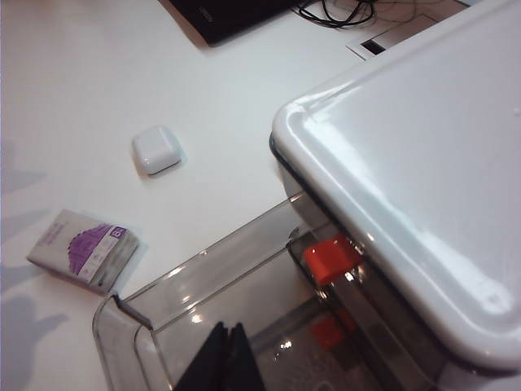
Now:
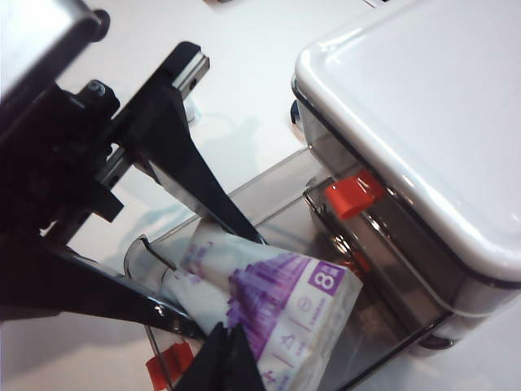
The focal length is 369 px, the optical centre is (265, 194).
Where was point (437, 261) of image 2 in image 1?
[418, 339]
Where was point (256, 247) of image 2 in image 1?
moved
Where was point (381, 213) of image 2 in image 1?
[361, 277]
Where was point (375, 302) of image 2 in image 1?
[360, 362]
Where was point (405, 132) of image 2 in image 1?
[383, 197]
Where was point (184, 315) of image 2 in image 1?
moved
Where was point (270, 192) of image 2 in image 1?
[254, 239]
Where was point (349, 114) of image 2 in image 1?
[326, 176]
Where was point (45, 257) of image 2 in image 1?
moved
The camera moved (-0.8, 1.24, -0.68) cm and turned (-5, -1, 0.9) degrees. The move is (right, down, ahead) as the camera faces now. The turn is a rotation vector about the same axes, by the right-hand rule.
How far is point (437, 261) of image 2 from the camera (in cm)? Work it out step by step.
Match in image 1: (418, 339)
Lens distortion: small
Corrected for the turn = (418, 339) rotated by (5, 1, -0.9) degrees = (423, 301)
Parallax in y = 301 - 261 = 40 px
Pixels from centre = 301 - 194 = 107 px
Depth = (focal length * move down - pixels from centre * move ahead) / parallax = (369 * 1.24 - 107 * (-0.68)) / 40 = (457.56 - (-72.76)) / 40 = 530.32 / 40 = 13.3 cm
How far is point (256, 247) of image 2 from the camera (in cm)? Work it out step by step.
Match in image 1: it moved, so can't triangulate
Estimated depth: about 15.6 cm
